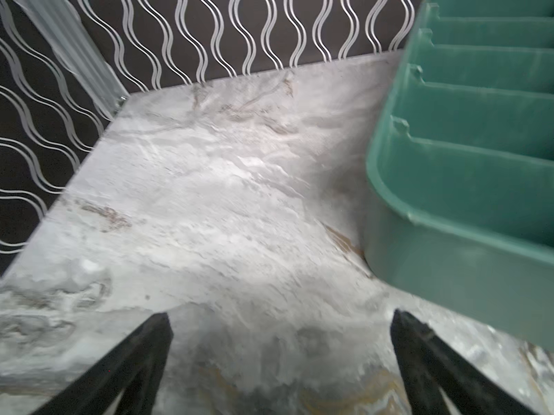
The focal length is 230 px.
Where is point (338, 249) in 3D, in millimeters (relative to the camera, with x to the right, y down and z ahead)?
(45, 28, 171)

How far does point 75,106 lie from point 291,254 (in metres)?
0.407

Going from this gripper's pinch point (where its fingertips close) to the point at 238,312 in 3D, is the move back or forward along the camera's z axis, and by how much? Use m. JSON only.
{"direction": "forward", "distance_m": 0.061}

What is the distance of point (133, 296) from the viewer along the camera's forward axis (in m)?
0.177

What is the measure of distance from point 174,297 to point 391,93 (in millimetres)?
186

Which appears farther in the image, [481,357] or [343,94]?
[343,94]

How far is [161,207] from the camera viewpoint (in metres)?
0.222

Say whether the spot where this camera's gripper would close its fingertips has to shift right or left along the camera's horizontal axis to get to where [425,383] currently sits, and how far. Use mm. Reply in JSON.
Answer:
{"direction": "right", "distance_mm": 50}

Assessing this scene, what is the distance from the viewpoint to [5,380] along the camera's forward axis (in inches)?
6.21

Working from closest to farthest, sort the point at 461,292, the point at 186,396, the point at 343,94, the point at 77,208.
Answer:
1. the point at 461,292
2. the point at 186,396
3. the point at 77,208
4. the point at 343,94

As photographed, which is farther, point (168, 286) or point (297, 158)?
point (297, 158)

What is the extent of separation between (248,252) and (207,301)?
1.64 inches

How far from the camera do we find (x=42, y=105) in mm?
311

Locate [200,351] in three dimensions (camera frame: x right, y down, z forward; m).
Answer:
(-0.046, 0.082, 0.148)

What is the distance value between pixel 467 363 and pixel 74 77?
520 millimetres

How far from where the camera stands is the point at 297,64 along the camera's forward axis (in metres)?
0.386

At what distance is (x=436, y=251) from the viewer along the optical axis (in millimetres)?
96

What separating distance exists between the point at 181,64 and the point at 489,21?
403 mm

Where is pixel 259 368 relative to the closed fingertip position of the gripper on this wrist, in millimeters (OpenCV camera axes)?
(-11, 40, 42)

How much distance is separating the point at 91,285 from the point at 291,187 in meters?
0.174

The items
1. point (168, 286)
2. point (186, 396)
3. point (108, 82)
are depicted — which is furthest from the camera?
point (108, 82)

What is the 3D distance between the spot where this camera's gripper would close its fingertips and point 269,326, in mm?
59

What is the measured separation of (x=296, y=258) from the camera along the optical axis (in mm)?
172

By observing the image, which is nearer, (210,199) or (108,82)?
(210,199)

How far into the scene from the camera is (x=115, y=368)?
6.9 cm

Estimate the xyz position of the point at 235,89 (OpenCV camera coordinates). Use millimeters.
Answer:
(-59, -160, 331)

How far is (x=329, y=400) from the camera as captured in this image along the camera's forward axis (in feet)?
0.410
